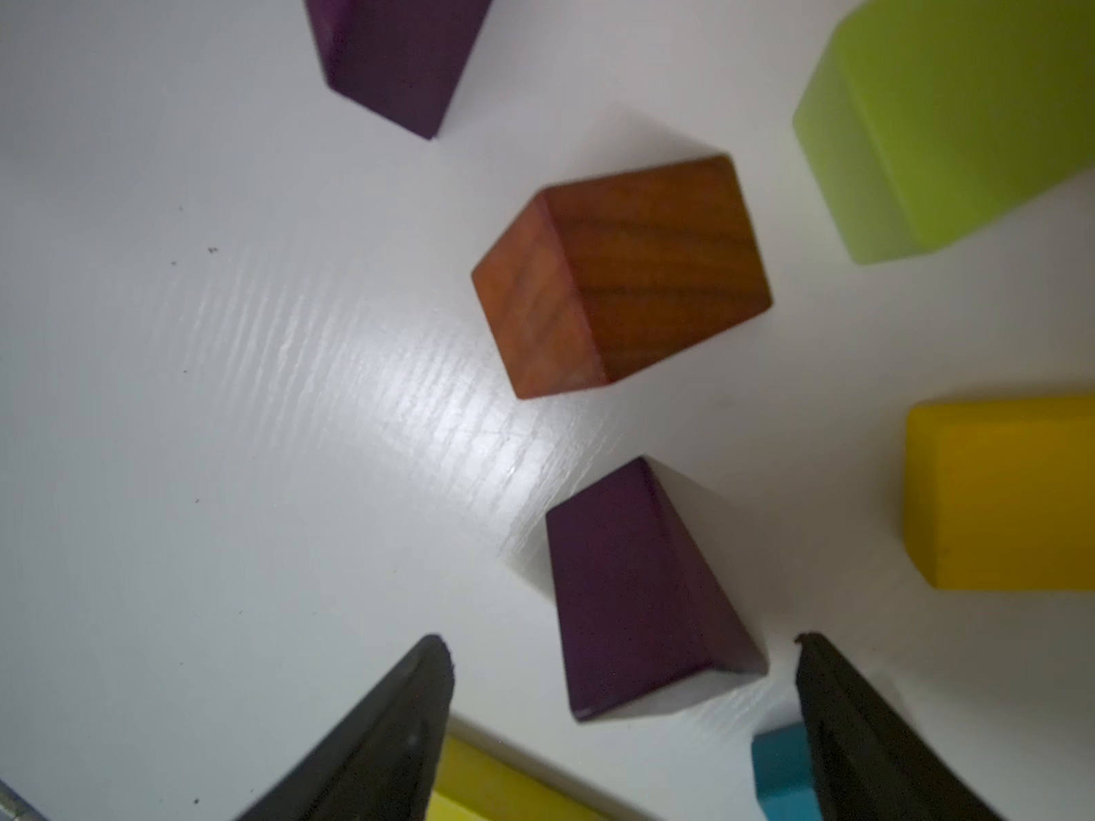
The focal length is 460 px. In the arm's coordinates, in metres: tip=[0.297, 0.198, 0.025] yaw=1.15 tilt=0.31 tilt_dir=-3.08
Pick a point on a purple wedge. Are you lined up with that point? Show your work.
Purple wedge: at (637, 590)
Going straight down, the gripper lands at: (618, 664)
Error right in the picture: about 0.004 m
Error up in the picture: about 0.016 m
Picture right, in the arm's axes = (cos(yaw), sin(yaw)) = (cos(1.15), sin(1.15)) = (0.408, 0.913)
Picture up, in the arm's axes = (-sin(yaw), cos(yaw)) = (-0.913, 0.408)
Move = error right * picture right + error up * picture up = 0.004 * (0.408, 0.913) + 0.016 * (-0.913, 0.408) = (-0.013, 0.010) m
Target = tip + move = (0.297, 0.198) + (-0.013, 0.010) = (0.284, 0.208) m
Length of the move = sqrt((-0.013)^2 + 0.010^2) = 0.016 m
Lined up (within 0.02 m)? 0.016 < 0.02, so yes
